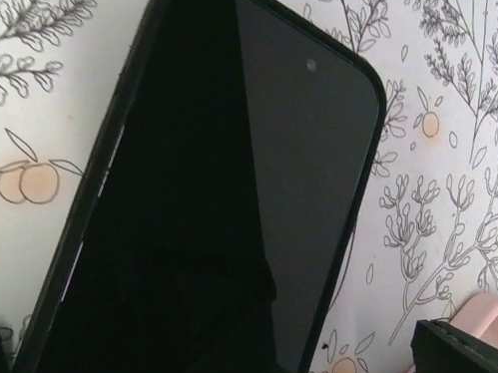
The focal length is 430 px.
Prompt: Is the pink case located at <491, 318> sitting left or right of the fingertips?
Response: My answer: right.

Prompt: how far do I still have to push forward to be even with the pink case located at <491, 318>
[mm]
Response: 60 mm from the fingertips.

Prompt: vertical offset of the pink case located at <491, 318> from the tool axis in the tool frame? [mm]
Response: Go 41 mm down.

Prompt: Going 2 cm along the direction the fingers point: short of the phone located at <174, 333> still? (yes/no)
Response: no

